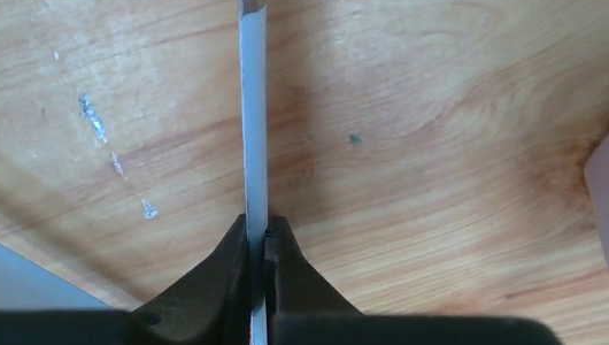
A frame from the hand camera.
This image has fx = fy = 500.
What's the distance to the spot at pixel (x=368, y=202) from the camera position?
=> Estimated at 15.2 centimeters.
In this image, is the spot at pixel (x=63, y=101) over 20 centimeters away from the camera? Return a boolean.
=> false
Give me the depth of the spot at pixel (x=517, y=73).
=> Roughly 13.3 centimeters from the viewpoint.
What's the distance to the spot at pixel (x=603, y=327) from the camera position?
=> About 19.1 centimeters.
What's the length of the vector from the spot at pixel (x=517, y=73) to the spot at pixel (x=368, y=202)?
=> Around 5.5 centimeters, point to point.
